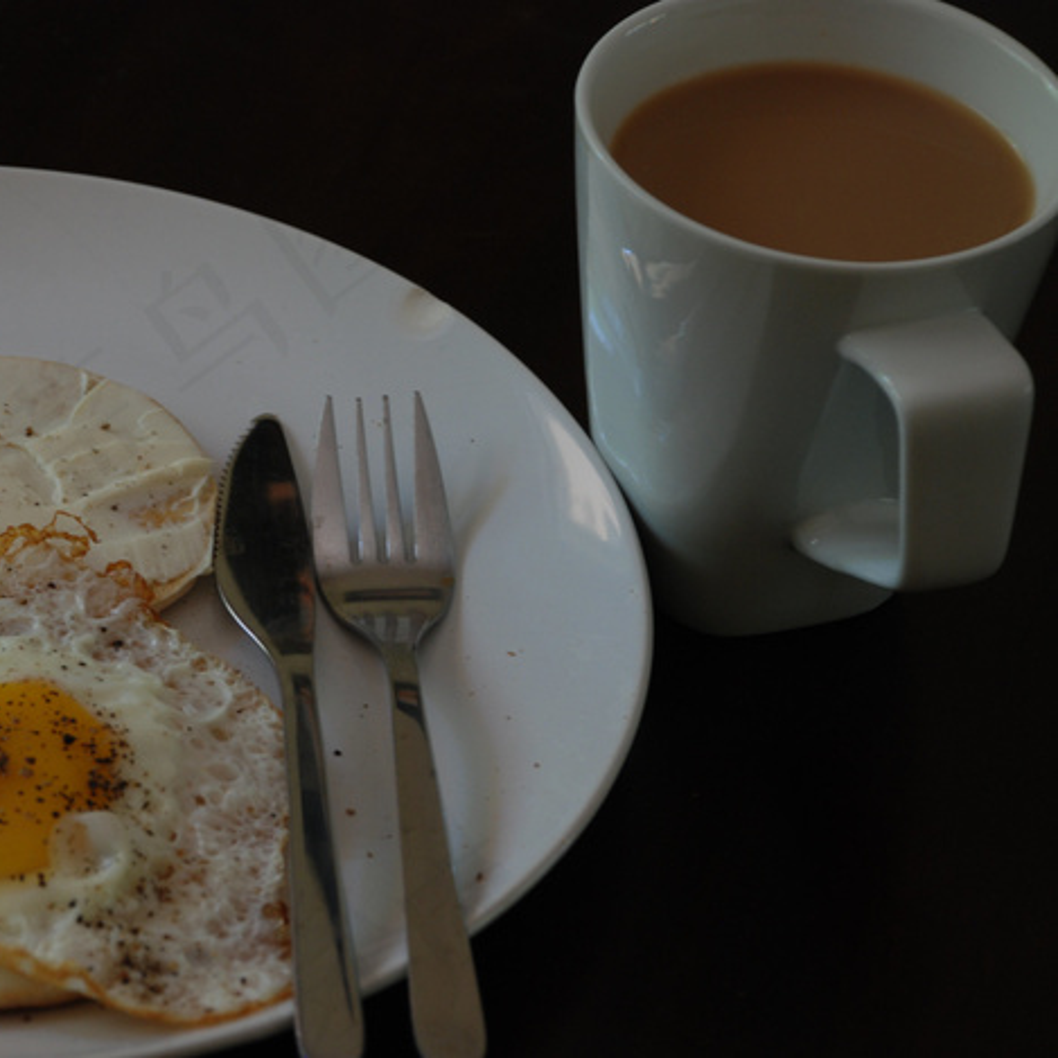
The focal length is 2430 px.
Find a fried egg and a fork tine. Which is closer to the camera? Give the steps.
Fried egg: pixel (50, 779), depth ≈ 43.7 cm
Fork tine: pixel (429, 495), depth ≈ 50.0 cm
Compare the depths: 43.7 < 50.0
Answer: fried egg
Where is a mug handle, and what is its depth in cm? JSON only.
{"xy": [935, 456], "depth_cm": 41.9}
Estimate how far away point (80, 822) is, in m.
0.43
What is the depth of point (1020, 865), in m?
0.45
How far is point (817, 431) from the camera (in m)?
0.45
